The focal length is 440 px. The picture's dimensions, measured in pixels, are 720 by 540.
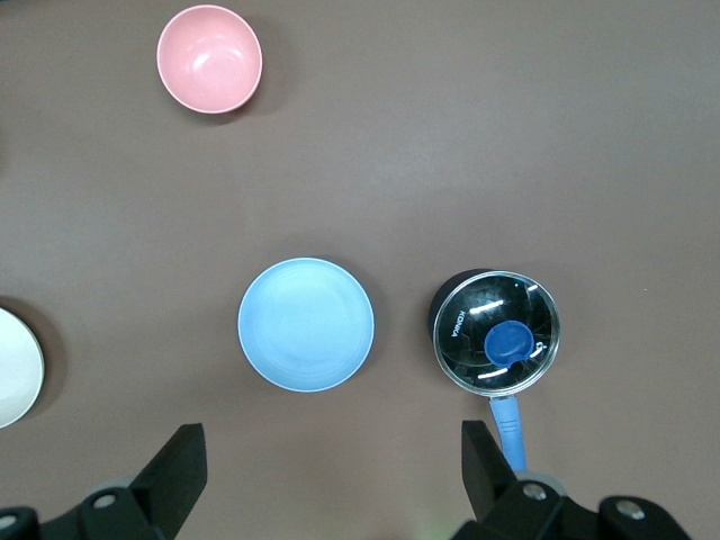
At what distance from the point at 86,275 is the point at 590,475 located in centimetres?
85.4

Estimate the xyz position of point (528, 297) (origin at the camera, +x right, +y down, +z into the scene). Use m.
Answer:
(0.222, 0.035, 0.585)

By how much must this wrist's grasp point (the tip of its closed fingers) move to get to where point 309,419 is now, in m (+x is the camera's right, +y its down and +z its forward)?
(-0.073, 0.173, 0.523)

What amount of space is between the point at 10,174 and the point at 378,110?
0.547 metres

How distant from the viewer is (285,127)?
0.630 m

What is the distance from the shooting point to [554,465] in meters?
0.699

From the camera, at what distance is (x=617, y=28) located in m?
0.616

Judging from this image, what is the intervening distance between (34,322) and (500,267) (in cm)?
71.3

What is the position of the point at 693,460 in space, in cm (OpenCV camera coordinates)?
(53.7, 30.7, 70.1)

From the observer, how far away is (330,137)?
0.632 metres

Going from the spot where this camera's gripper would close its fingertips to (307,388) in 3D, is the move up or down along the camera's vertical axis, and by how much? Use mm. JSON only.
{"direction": "down", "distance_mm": 116}

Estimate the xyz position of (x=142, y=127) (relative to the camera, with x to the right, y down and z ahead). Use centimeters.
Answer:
(-32.1, -20.9, 62.8)

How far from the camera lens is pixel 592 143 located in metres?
0.636

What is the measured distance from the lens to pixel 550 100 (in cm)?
62.8

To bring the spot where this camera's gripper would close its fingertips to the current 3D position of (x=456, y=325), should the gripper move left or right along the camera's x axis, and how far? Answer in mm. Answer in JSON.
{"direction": "right", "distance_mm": 136}

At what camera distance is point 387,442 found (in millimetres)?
692

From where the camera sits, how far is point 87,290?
0.654 metres

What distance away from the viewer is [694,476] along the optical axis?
0.704m

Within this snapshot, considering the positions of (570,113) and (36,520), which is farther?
(570,113)

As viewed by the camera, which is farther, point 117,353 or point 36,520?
point 117,353

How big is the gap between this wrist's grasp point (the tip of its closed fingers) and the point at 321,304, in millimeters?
500

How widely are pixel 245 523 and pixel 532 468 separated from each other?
0.475 metres

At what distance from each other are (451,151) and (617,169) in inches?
9.79

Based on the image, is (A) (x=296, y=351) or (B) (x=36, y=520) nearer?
(B) (x=36, y=520)

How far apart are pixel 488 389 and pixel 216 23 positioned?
630 millimetres
